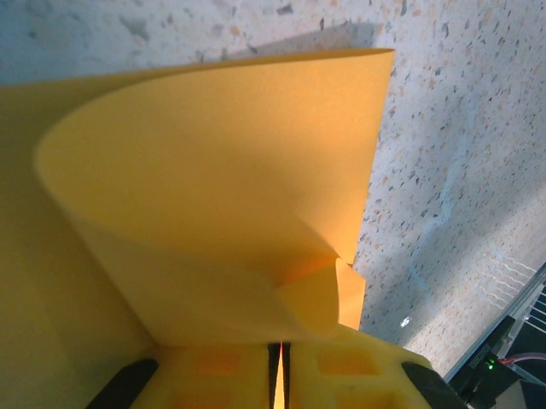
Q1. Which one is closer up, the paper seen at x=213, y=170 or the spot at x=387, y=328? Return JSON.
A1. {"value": "paper seen at x=213, y=170"}

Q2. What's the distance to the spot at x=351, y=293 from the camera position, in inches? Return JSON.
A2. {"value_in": 4.4}

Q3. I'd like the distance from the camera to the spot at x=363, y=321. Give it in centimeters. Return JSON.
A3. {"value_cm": 13.4}

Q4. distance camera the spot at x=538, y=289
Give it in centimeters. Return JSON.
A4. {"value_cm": 55.5}

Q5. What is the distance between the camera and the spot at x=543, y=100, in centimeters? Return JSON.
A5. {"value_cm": 16.7}

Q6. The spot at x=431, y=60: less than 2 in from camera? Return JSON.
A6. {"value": false}

